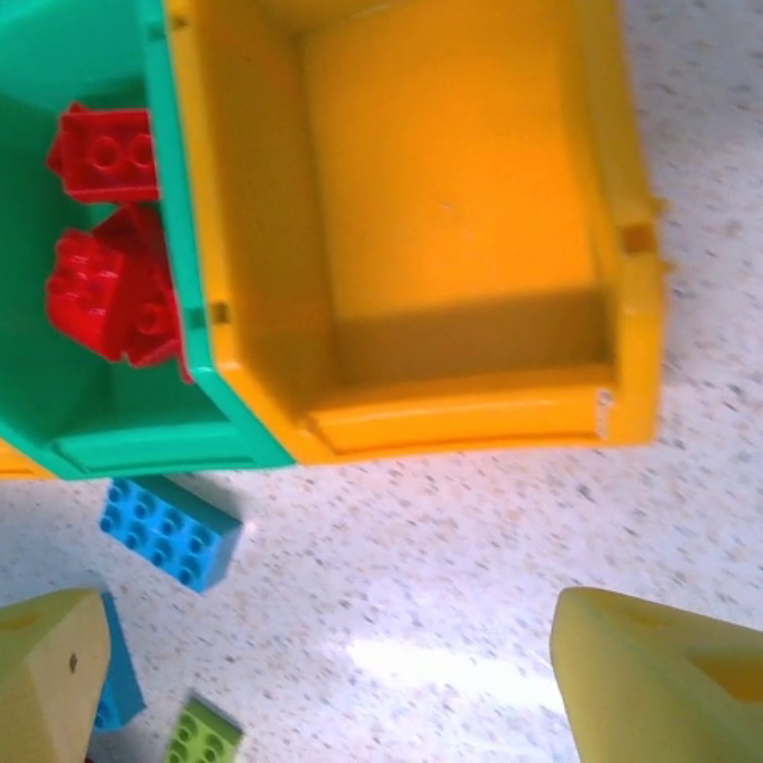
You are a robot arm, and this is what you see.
**Suppose the picture is shown in a mirror. Does the red lego near [102, 151] then appear on the right?**
Yes.

**Which sideways direction, left or right, would not bring the gripper nearer to the blue brick near [169, 525] as the camera sees it?**
Right.

**Scanning the image from left to right, would you reach the red lego near [102, 151] before or after the gripper?**
Before.

